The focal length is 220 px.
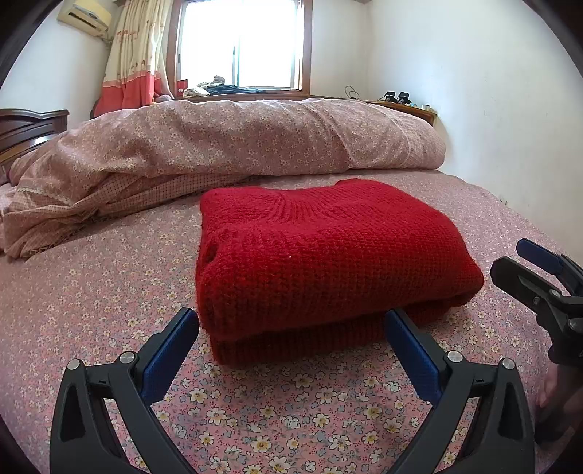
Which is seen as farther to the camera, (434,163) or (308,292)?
(434,163)

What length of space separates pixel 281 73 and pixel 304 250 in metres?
2.794

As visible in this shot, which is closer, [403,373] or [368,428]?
[368,428]

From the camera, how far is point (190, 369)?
5.14 inches

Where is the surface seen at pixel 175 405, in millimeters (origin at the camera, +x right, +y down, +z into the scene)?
(-76, 105, 104)

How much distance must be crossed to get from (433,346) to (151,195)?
1.410 feet

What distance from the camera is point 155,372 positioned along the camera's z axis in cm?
6.3

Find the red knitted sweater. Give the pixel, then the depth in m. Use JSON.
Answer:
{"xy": [328, 262], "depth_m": 0.106}

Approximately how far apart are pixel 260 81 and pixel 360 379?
9.114ft

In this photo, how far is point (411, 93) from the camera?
1.578 meters

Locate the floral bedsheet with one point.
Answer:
(91,327)

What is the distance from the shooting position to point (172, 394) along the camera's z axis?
0.111 m

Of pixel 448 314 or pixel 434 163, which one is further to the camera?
pixel 434 163

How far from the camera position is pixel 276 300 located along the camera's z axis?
97 mm

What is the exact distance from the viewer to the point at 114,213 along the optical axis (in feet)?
1.059

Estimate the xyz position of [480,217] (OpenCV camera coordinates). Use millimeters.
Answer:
(411, -60, 361)

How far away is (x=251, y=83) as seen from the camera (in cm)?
204.8

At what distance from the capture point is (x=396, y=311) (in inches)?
4.07

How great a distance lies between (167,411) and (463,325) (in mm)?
253
